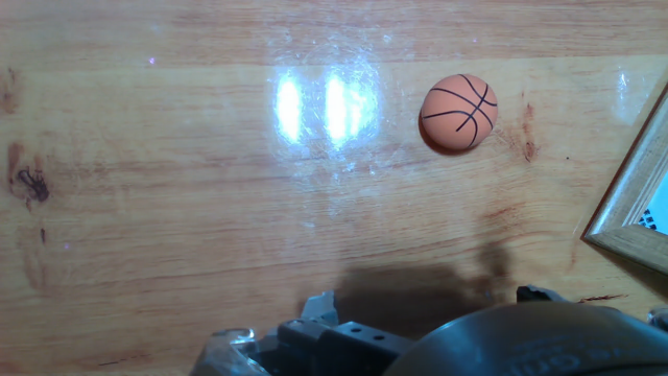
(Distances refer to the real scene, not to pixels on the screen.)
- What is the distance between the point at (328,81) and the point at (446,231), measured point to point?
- Roughly 0.171 m.
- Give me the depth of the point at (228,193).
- Its depth is about 0.427 m.
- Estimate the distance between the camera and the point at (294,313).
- 0.429 m, roughly.
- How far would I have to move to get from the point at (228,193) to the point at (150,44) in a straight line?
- roughly 0.149 m
